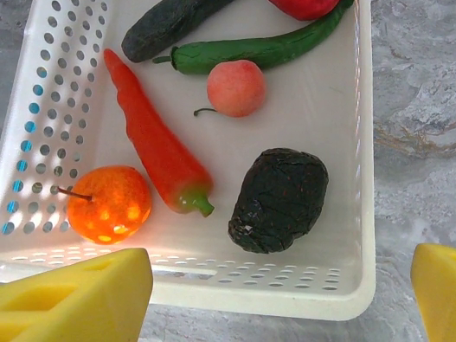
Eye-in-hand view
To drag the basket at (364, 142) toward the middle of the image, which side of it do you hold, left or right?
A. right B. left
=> B
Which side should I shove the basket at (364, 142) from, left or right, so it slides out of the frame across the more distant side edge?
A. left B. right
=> B
